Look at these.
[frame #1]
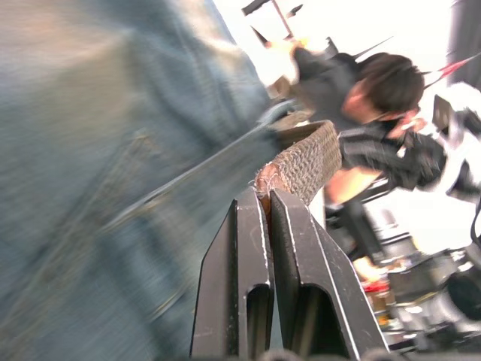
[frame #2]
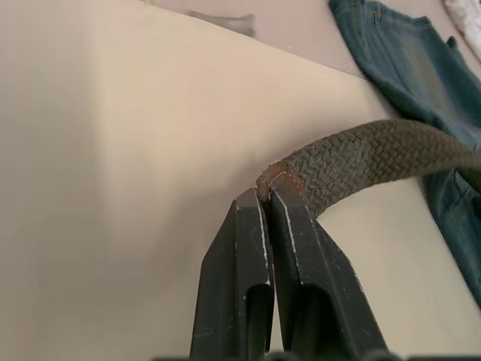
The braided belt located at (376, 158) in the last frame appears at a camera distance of 143 mm.
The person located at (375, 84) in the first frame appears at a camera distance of 925 mm.
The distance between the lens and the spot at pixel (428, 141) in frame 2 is 156 mm.
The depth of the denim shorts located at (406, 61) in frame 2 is 293 mm.
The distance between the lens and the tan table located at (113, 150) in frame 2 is 102 mm.
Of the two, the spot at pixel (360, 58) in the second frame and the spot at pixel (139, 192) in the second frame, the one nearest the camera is the spot at pixel (139, 192) in the second frame.
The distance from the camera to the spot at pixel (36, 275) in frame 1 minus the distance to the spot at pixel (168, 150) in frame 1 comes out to -78 mm.
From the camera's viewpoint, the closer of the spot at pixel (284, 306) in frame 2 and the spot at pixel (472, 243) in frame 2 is the spot at pixel (284, 306) in frame 2.
